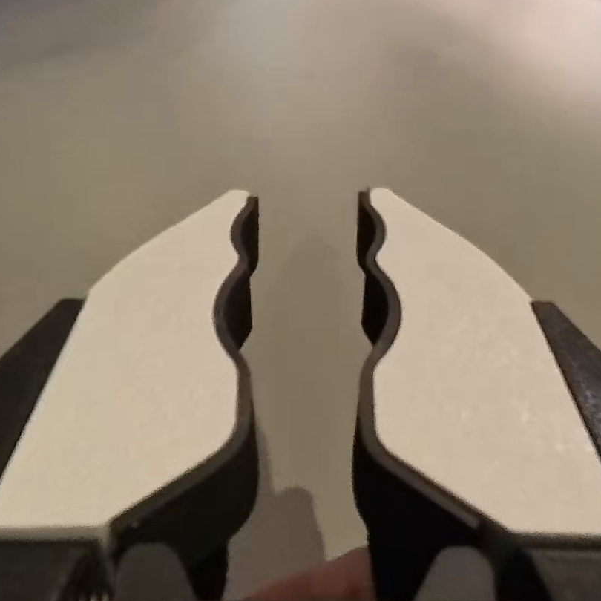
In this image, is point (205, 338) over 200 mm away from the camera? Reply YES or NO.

NO

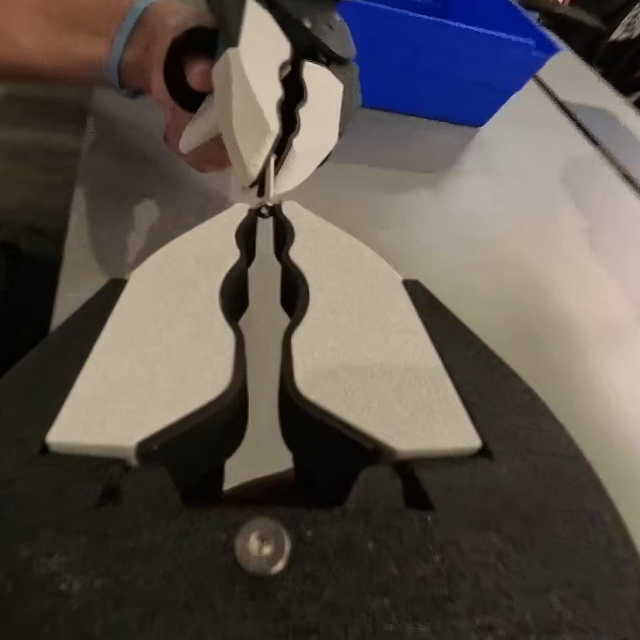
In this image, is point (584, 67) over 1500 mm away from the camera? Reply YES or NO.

NO

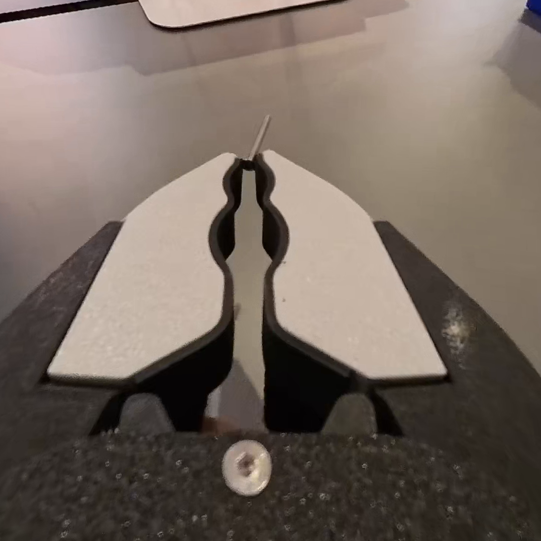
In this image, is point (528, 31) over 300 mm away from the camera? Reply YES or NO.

YES

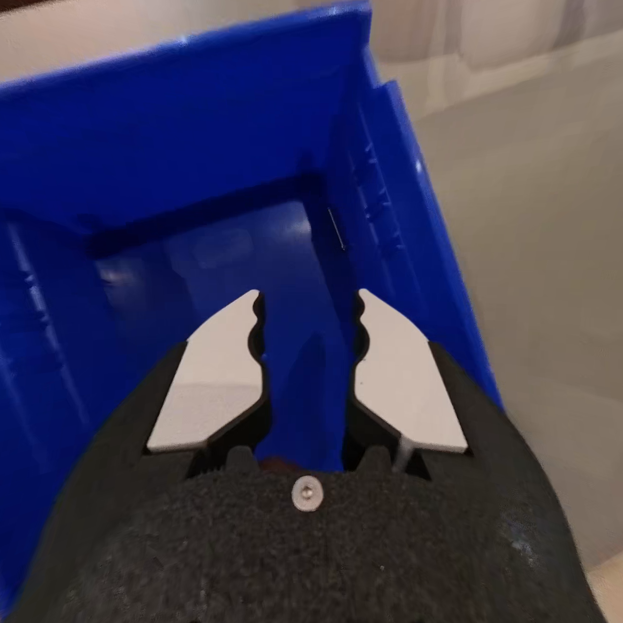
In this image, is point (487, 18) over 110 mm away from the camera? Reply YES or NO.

YES

